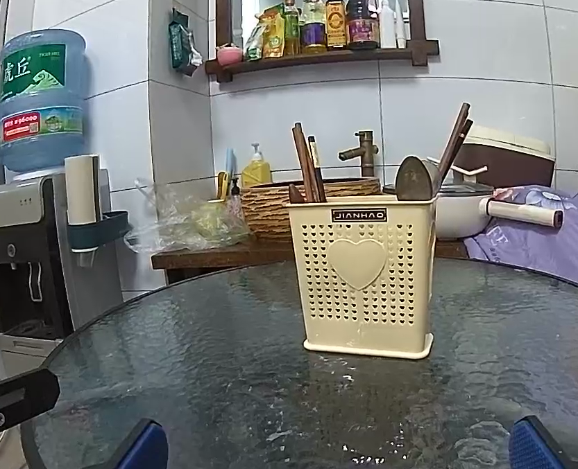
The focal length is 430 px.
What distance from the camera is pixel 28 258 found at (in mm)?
957

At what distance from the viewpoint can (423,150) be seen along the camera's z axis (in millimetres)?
1342

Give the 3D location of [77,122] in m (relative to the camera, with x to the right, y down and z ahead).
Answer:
(-0.594, -0.330, 1.068)

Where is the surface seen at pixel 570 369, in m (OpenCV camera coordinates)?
(0.269, 0.123, 0.330)

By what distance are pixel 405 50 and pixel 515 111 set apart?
1.361ft

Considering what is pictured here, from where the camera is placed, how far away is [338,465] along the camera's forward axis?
0.848 feet

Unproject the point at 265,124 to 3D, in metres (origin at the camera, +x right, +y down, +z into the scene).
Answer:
(-0.086, -0.385, 1.456)

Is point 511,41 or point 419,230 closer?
point 419,230

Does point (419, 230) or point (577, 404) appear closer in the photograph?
point (577, 404)

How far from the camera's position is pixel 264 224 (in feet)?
3.59

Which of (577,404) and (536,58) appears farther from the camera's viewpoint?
(536,58)

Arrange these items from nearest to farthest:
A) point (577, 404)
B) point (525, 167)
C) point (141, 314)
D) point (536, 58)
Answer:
point (577, 404) < point (141, 314) < point (525, 167) < point (536, 58)

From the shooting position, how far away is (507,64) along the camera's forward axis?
1.22 metres

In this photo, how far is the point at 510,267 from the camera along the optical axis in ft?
2.31

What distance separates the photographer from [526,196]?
2.904 feet

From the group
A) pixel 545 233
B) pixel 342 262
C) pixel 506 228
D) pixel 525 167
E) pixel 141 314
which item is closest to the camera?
pixel 342 262

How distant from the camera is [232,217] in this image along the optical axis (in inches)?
45.13

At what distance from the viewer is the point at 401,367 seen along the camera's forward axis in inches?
15.29

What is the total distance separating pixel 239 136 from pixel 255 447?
1.31 m

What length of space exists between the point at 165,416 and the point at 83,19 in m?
1.27

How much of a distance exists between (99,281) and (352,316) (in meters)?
0.92

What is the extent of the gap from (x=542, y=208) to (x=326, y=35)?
86.4cm

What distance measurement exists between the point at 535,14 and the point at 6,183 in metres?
1.80
